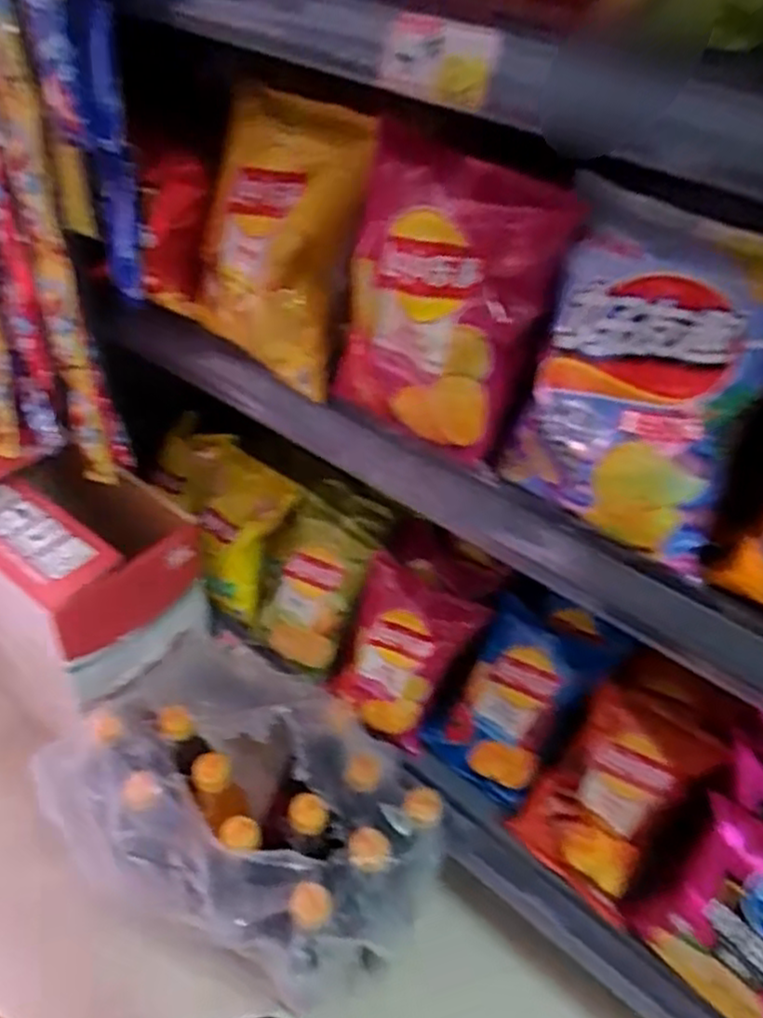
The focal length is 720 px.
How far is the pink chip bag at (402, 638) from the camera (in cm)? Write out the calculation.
Edges: (440, 586), (366, 728)
Physical size ~ 17.0 cm
Size in the image = sqrt((440 - 366)**2 + (728 - 586)**2) = 160 px
Distance = focal length * physical size / size in the image = 720 * 17.0 / 160 = 76.5 cm
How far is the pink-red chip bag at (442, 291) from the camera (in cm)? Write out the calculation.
Edges: (483, 158), (388, 426)
Physical size ~ 20.3 cm
Size in the image = sqrt((483 - 388)**2 + (426 - 158)**2) = 284 px
Distance = focal length * physical size / size in the image = 720 * 20.3 / 284 = 51.5 cm
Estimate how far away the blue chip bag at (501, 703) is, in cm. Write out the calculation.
Edges: (555, 634), (464, 777)
Physical size ~ 18.2 cm
Size in the image = sqrt((555 - 464)**2 + (777 - 634)**2) = 169 px
Distance = focal length * physical size / size in the image = 720 * 18.2 / 169 = 77.5 cm
